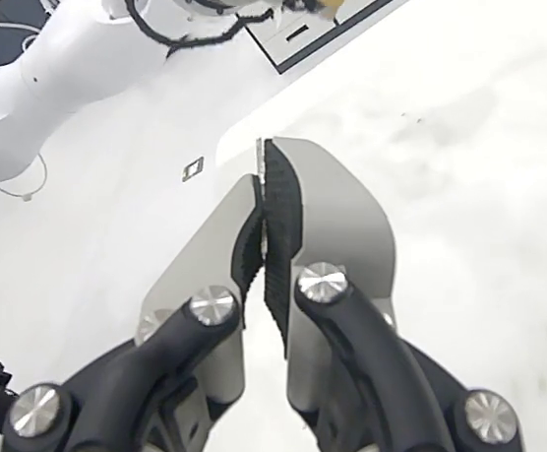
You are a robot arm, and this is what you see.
Can you tell me whether point (193, 355) or point (58, 310) is closer to the camera? Answer: Pretty sure it's point (193, 355).
Point (127, 406) further away than point (54, 230)? (Y/N) Answer: N
Does point (388, 256) appear closer to the camera than point (283, 113) in this picture? (Y/N) Answer: Y
Find the real distance, not the image one, between point (193, 355) and point (283, 113). (Unit: mm) No need to be exact. Answer: roughly 542mm
how far is point (127, 406) from point (276, 361) in real life
(Unit: mm) No need to be exact. Answer: About 302mm.
